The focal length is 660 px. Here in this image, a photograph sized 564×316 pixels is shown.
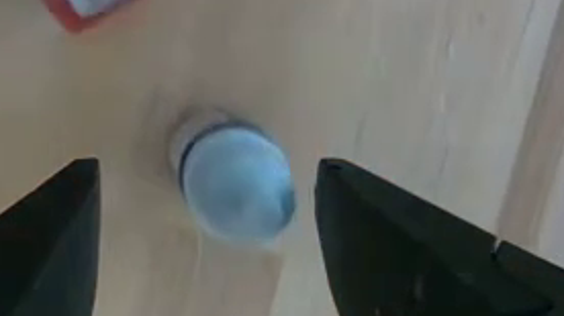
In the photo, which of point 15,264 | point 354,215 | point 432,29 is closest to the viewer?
point 15,264

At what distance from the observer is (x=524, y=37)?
0.499 feet

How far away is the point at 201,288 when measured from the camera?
14.4 cm

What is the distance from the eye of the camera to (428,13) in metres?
0.146

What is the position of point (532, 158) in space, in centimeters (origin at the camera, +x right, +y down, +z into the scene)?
(5.3, -0.1, 15.7)

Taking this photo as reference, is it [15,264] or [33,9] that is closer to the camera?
[15,264]

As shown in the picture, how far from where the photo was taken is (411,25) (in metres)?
0.145

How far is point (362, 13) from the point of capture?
14.2 cm

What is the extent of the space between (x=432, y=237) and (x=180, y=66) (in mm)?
69

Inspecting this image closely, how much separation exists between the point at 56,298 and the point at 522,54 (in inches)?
4.59

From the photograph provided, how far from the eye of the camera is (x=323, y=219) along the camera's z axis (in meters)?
0.118

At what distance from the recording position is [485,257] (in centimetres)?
8.0

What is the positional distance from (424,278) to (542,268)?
0.012m

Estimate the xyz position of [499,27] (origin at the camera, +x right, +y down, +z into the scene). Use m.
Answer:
(0.046, -0.028, 0.150)

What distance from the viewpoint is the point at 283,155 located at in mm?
143

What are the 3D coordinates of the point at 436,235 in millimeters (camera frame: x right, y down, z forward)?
(18, 9, 86)

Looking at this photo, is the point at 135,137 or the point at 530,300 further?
the point at 135,137

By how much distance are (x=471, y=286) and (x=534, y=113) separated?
3.59 inches

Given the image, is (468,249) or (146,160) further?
(146,160)

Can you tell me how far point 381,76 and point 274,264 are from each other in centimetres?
4.6

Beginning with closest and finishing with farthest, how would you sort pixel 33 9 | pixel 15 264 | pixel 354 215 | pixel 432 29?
pixel 15 264 < pixel 354 215 < pixel 33 9 < pixel 432 29

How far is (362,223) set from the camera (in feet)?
0.323

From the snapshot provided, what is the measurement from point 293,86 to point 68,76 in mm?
47
